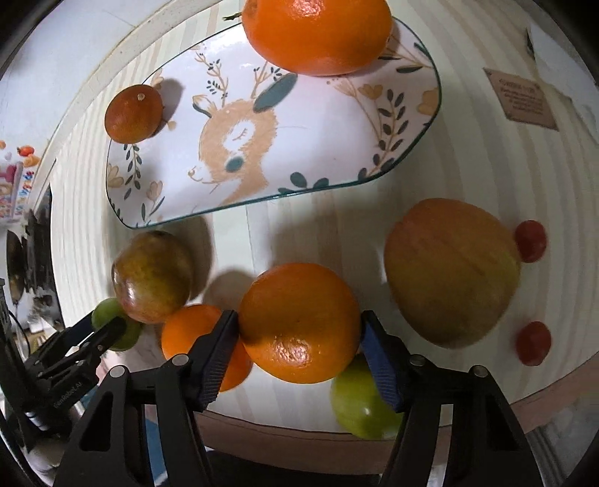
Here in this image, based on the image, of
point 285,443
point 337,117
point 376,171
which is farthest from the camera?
point 285,443

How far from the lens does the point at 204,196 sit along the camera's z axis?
0.137 m

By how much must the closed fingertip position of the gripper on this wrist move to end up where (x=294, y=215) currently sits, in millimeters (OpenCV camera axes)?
(-4, -60, 11)

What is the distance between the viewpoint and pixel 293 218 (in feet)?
0.462

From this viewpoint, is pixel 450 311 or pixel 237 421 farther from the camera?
pixel 237 421

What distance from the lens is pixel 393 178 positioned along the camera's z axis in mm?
122

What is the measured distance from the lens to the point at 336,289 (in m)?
0.101

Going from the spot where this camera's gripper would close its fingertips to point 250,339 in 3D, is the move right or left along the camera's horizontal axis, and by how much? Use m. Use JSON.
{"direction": "left", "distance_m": 0.024}

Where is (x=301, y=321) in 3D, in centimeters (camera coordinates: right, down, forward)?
(0.1, 2.8, 9.4)

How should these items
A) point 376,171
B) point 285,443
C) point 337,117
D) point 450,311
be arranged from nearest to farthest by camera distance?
point 450,311 < point 376,171 < point 337,117 < point 285,443

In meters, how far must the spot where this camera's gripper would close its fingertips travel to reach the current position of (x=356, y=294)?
0.036

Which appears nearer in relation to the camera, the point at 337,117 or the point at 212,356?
the point at 212,356

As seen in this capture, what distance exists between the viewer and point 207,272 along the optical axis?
0.163 m

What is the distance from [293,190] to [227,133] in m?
0.077

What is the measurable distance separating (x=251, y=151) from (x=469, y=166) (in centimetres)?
14.0

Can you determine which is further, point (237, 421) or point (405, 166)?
point (237, 421)

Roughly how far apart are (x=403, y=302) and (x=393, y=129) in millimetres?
88

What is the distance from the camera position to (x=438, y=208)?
8.1cm

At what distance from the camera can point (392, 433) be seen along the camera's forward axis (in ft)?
0.288

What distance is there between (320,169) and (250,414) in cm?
20.2

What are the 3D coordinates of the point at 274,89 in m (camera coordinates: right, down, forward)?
(-0.016, -0.112, 0.128)

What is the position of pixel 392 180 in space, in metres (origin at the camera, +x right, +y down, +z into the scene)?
(0.054, -0.043, 0.122)

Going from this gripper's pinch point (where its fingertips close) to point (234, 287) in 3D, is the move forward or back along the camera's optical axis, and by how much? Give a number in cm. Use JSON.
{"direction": "forward", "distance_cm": 2.8}

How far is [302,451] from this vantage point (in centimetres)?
15.8

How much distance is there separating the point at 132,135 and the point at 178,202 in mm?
81

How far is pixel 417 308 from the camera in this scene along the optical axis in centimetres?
7.8

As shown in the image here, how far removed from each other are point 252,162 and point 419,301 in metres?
0.121
